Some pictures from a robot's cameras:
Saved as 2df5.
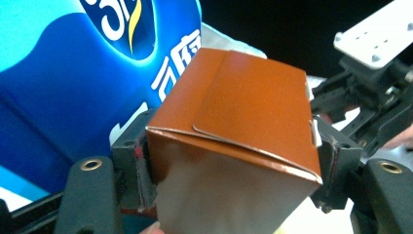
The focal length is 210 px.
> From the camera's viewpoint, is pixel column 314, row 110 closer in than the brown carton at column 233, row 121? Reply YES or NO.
NO
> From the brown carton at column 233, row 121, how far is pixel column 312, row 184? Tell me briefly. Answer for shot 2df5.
3.1 cm
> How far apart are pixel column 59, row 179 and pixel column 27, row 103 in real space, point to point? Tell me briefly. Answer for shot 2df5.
Straight line: 3.3 cm.
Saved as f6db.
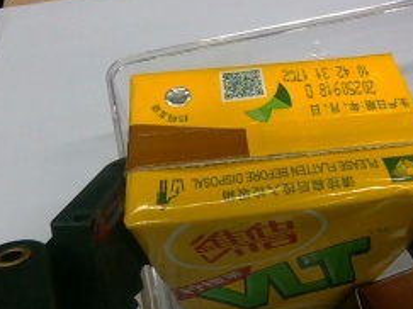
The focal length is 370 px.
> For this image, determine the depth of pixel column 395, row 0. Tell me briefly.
Roughly 28.9 cm.
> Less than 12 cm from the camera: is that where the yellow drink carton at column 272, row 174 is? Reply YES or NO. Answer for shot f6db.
YES
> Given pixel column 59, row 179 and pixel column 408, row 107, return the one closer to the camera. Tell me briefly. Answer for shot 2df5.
That would be pixel column 59, row 179.
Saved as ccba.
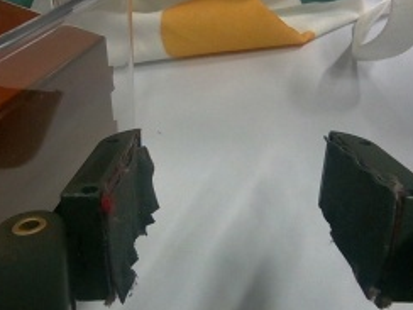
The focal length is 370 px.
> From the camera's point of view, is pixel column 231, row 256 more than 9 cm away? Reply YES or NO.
YES
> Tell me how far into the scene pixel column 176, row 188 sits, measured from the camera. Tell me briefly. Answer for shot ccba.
I'd estimate 14.5 cm.
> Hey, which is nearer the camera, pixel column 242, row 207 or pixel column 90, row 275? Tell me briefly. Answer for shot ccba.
Pixel column 90, row 275 is in front.
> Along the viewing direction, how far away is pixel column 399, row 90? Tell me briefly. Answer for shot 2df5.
It's 18.1 cm away.
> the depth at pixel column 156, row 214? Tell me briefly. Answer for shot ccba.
Somewhere near 13.6 cm.
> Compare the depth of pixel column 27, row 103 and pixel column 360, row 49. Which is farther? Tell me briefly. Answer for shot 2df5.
Pixel column 360, row 49 sits farther back.
